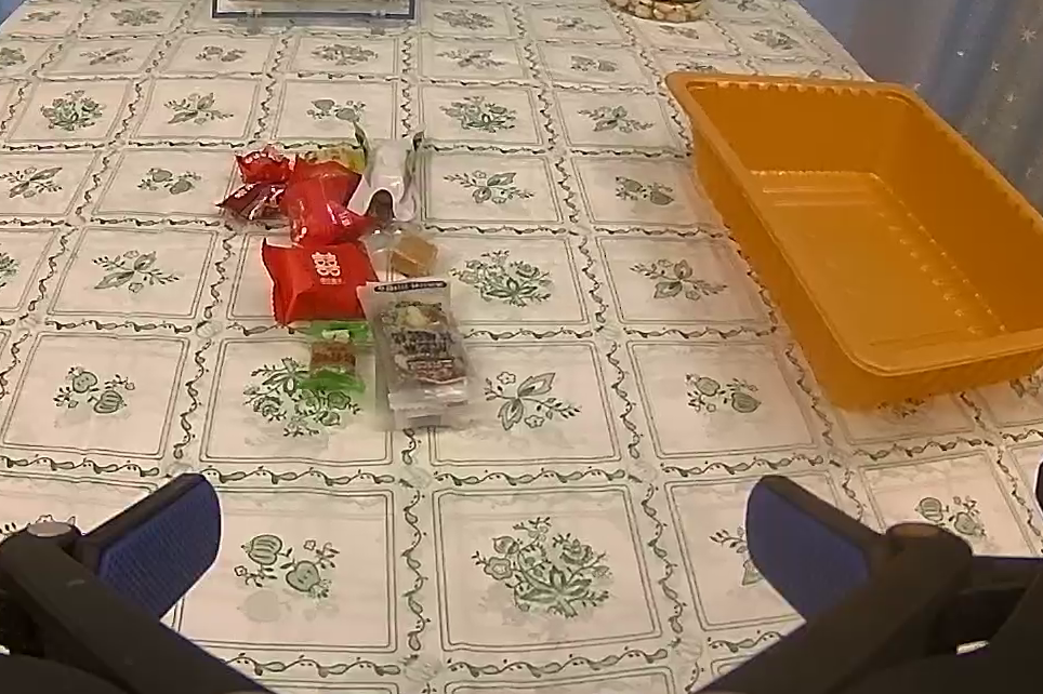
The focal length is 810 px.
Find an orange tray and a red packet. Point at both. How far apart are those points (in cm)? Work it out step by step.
Orange tray: pixel (916, 278), depth ≈ 47.6 cm
Red packet: pixel (316, 282), depth ≈ 38.7 cm
Difference across the image ≈ 36.3 cm
Depth difference = 47.6 − 38.7 = 8.9 cm
Total distance = √(difference across the image² + depth difference²) = √(36.3² + 8.9²) = 37.4 cm
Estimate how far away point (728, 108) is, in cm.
52.1
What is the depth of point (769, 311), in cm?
43.7
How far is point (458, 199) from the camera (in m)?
0.49
